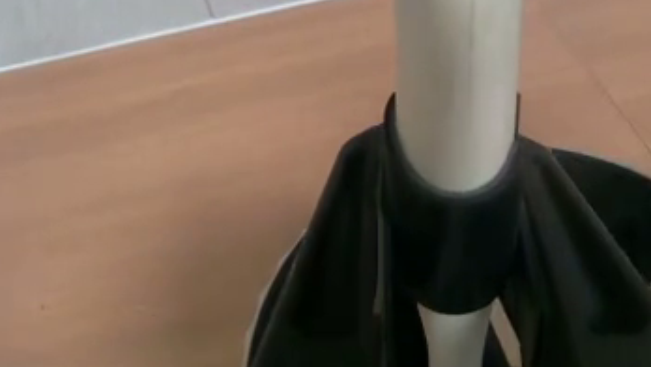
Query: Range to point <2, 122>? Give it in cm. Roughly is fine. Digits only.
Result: 57
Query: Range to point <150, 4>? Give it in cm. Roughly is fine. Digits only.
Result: 65
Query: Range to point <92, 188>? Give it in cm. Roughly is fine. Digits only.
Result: 50
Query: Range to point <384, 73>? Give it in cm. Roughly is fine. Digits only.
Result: 54
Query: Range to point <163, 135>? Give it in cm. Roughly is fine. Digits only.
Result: 53
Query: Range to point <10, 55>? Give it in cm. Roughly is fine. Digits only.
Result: 65
